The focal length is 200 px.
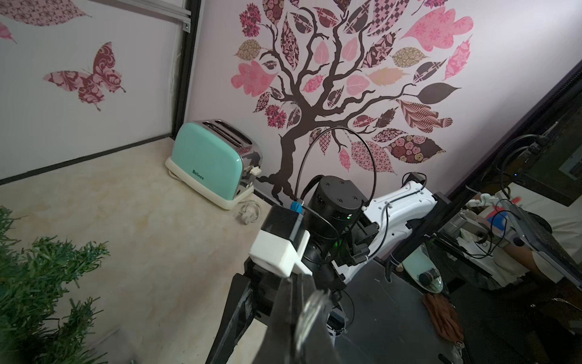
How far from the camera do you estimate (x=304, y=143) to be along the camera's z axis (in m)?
0.751

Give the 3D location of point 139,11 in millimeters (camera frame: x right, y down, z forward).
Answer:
(-447, -443, 591)

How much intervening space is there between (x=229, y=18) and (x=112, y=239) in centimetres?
69.7

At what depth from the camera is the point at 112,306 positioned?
1.272 feet

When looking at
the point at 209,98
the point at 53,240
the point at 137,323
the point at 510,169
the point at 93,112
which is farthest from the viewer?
the point at 209,98

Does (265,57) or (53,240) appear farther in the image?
(265,57)

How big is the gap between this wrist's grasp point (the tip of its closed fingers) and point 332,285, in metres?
0.305

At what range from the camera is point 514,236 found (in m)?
0.647

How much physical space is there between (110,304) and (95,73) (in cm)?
57.6

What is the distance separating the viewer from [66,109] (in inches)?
21.94

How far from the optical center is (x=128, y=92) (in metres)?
0.685

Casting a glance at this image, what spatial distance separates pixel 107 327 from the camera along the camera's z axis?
0.364 m

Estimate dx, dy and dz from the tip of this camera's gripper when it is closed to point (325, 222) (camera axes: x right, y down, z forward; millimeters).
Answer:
(41, 6, 166)

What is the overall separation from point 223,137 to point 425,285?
915mm

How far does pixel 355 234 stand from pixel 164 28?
83.2cm

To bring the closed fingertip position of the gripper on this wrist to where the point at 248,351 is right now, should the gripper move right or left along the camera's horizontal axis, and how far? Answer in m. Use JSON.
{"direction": "left", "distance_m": 0.018}

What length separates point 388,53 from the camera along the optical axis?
569 millimetres

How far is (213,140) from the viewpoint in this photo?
621 millimetres

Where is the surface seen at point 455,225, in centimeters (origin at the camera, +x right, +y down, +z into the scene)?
(51.4, 15.0, 64.6)

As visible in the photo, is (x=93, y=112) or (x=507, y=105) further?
(x=93, y=112)

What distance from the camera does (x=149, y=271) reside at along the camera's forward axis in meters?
0.458

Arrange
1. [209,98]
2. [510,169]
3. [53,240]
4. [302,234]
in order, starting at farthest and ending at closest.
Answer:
[209,98], [510,169], [53,240], [302,234]

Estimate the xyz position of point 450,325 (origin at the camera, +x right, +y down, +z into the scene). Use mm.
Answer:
(529, 477, 685)

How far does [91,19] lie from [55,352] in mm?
680

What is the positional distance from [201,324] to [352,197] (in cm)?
40.8

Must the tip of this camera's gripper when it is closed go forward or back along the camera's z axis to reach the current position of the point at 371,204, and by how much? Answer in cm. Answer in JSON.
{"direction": "forward", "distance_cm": 28.0}

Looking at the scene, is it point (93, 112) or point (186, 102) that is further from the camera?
point (186, 102)
